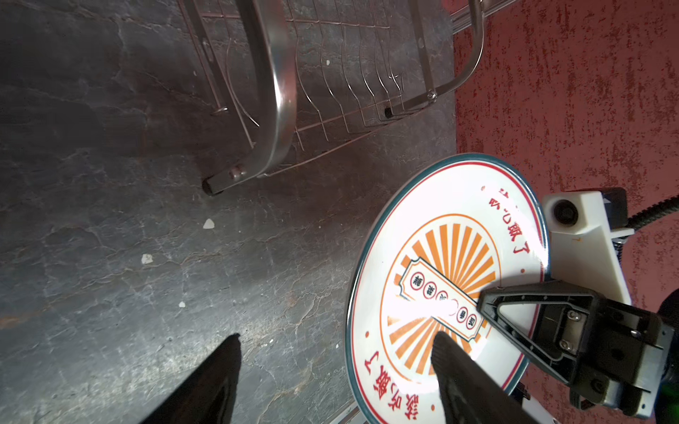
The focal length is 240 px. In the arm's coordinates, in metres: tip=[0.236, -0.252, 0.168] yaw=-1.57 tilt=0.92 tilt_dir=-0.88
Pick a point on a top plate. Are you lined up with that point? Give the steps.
Top plate: at (458, 236)
Spot straight below the gripper: (207, 282)
Gap right in the picture ≈ 0.107 m
Gap up in the picture ≈ 0.038 m
Picture right, in the arm's axes = (cos(yaw), sin(yaw)) = (cos(-1.57), sin(-1.57)) = (0.001, -1.000)
Picture up, in the arm's axes = (-sin(yaw), cos(yaw)) = (1.000, 0.001)
Move = gap right * picture right + gap up * picture up = 0.107 * (0.001, -1.000) + 0.038 * (1.000, 0.001) = (0.038, -0.107) m
Goal = tip + move = (0.236, -0.252) + (0.038, -0.107) = (0.274, -0.359) m
Distance to move = sqrt(0.038^2 + (-0.107)^2) = 0.114 m
Lined up (within 0.02 m)? 0.114 >= 0.02, so no
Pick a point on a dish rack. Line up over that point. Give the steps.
Dish rack: at (324, 55)
Spot straight below the gripper: (207, 282)
Gap right in the picture ≈ 0.130 m
Gap up in the picture ≈ 0.253 m
Picture right, in the arm's axes = (cos(yaw), sin(yaw)) = (cos(-1.57), sin(-1.57)) = (0.001, -1.000)
Picture up, in the arm's axes = (-sin(yaw), cos(yaw)) = (1.000, 0.001)
Move = gap right * picture right + gap up * picture up = 0.130 * (0.001, -1.000) + 0.253 * (1.000, 0.001) = (0.253, -0.130) m
Goal = tip + move = (0.236, -0.252) + (0.253, -0.130) = (0.489, -0.382) m
Distance to move = sqrt(0.253^2 + (-0.130)^2) = 0.284 m
Lined up to begin with (within 0.02 m)? 0.284 >= 0.02, so no
